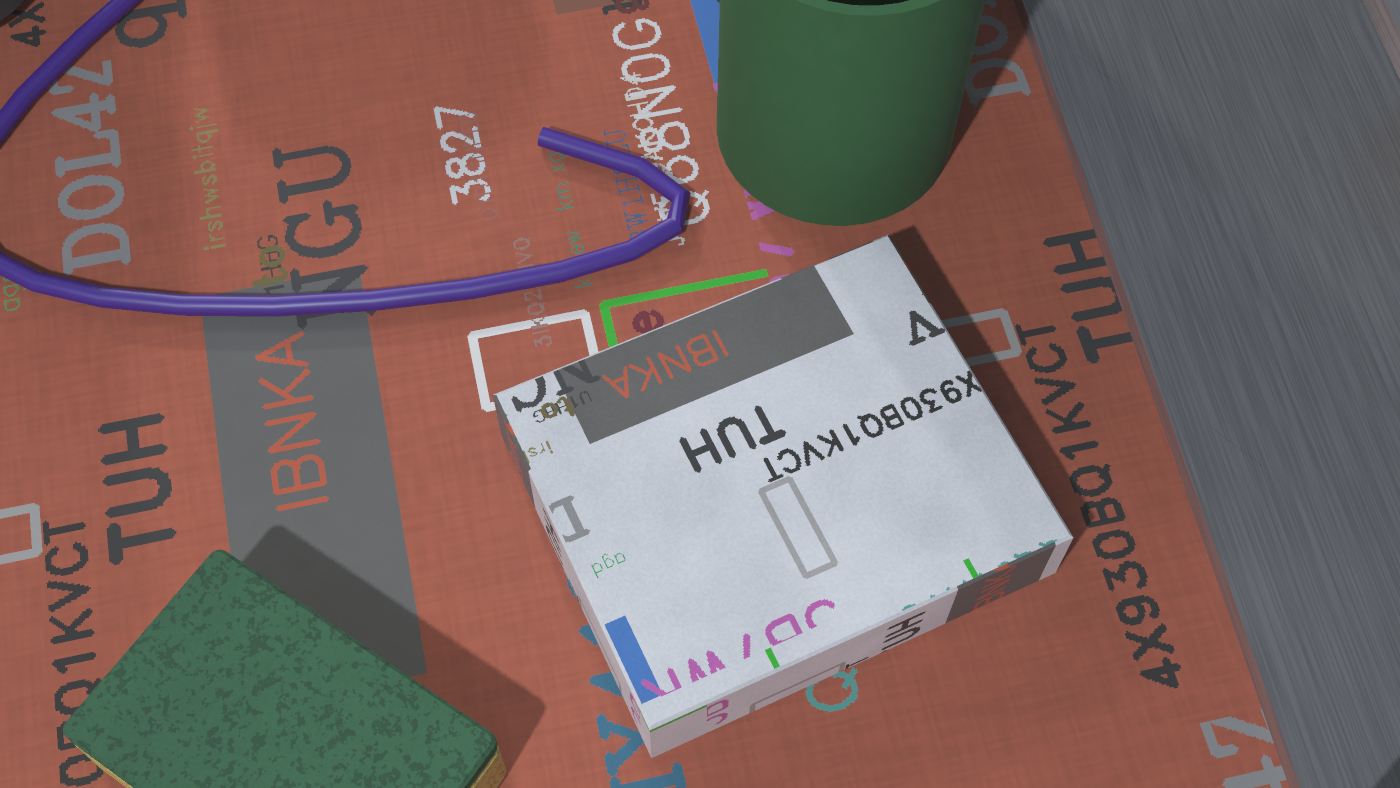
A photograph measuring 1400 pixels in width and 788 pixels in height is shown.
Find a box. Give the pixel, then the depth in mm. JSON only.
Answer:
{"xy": [776, 490], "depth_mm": 440}

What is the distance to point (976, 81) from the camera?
52.9 cm

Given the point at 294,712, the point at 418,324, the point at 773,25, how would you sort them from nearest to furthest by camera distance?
1. the point at 294,712
2. the point at 773,25
3. the point at 418,324

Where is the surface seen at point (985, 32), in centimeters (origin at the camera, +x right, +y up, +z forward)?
(8.7, 11.0, 53.8)

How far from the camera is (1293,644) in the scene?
443mm

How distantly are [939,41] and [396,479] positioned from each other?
18.1 centimetres

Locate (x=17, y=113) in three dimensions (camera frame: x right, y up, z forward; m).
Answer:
(-0.199, 0.082, 0.516)

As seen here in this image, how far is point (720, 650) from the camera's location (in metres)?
0.421

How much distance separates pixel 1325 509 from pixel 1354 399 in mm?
35

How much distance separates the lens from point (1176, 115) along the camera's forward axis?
20.32 inches

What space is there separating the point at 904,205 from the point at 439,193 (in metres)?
0.134

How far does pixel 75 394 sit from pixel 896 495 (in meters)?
0.223

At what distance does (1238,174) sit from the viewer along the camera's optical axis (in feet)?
1.663

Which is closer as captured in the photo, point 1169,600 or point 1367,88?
point 1169,600

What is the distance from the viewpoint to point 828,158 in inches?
18.76

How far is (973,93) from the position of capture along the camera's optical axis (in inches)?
20.77

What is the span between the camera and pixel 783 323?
462mm
